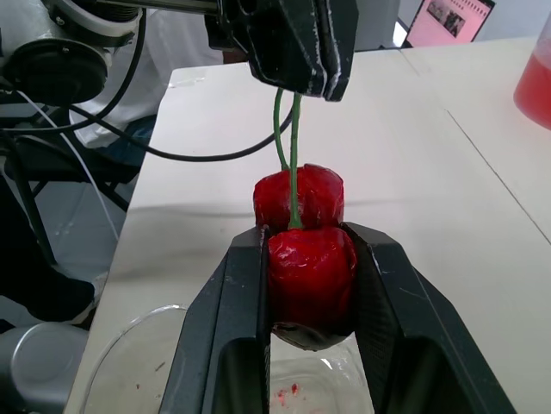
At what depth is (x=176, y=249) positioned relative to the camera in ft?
1.03

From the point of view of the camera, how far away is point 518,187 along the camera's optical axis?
338mm

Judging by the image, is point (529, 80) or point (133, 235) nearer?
point (133, 235)

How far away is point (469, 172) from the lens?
0.36m

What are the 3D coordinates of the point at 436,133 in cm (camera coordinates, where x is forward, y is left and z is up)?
(40.9, -19.4, 9.1)

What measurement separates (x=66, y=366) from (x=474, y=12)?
0.99m

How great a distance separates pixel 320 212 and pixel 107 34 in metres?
0.21

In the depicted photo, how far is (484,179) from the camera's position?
34.8 cm

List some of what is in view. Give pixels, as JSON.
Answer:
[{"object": "stem", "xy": [293, 147]}]

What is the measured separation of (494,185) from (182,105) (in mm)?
414

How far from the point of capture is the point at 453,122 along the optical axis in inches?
16.61

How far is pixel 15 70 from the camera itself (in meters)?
0.22

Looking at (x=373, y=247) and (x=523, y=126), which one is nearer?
(x=373, y=247)

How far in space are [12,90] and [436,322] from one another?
303mm

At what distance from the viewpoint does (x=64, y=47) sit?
0.712ft

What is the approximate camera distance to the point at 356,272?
0.260ft

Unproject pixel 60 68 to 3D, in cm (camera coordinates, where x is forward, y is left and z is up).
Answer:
(22.7, 14.8, 9.5)

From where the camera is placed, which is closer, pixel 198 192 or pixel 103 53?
pixel 103 53
